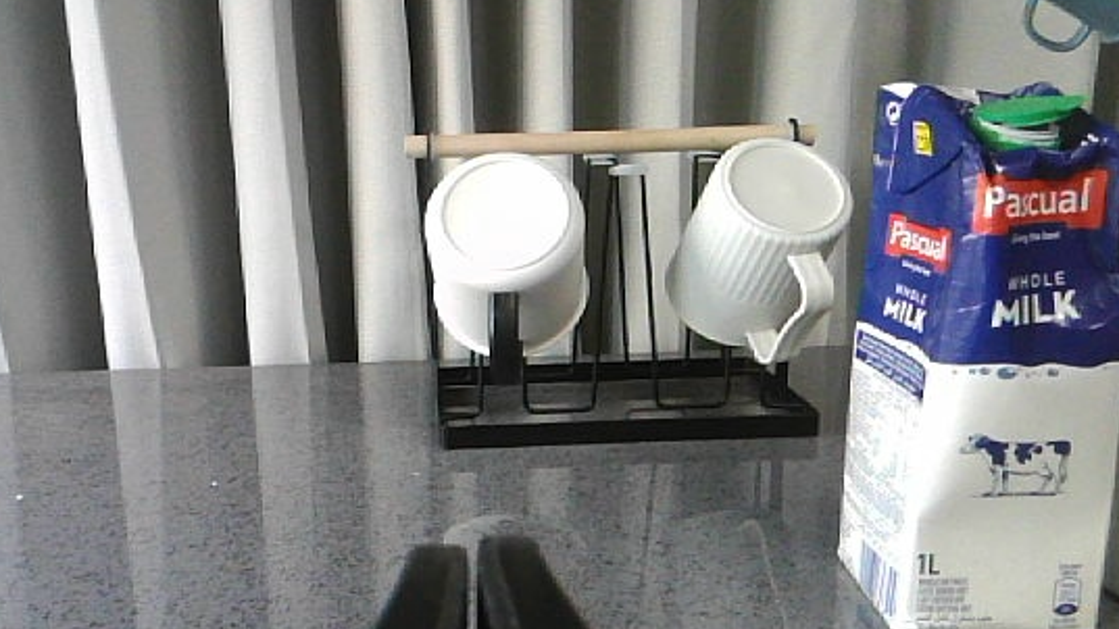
Q: How wide does the hand have to open to take the mug at [747, 275] (cm)? Just the number.
A: 8.2
Q: If you measured the mug at [747, 275] with a tape, what would you get along its longest side (cm)? Just the number.
A: 11.5
Q: How far back from the lens is the mug at [747, 275] (cm)? Just the number.
A: 54.8
